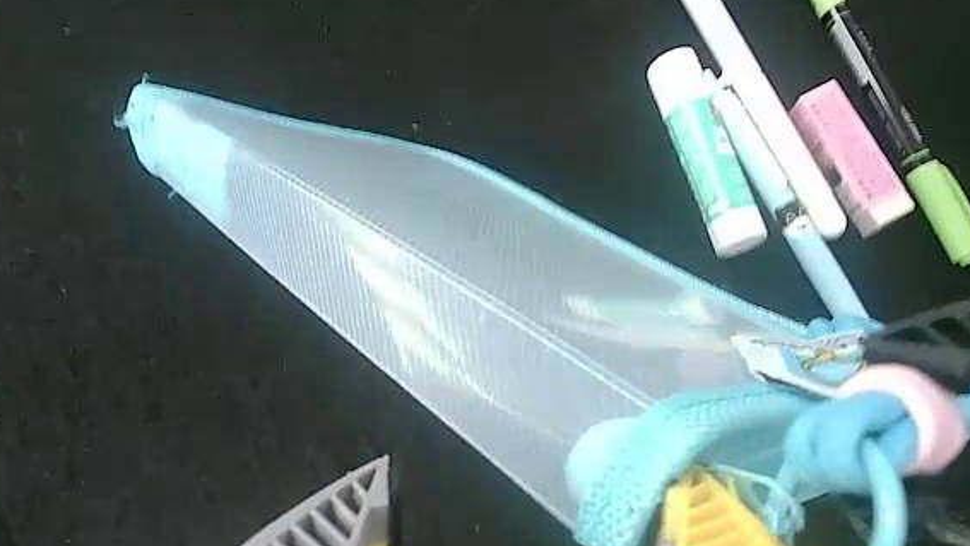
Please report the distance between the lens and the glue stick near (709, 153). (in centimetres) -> 26.2 centimetres.
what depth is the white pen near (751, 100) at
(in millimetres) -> 271 millimetres.
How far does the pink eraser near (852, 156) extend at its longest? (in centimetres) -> 5.2 centimetres.
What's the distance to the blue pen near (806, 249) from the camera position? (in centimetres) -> 26.1 centimetres.
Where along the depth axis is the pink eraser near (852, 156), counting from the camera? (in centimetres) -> 26.2 centimetres.
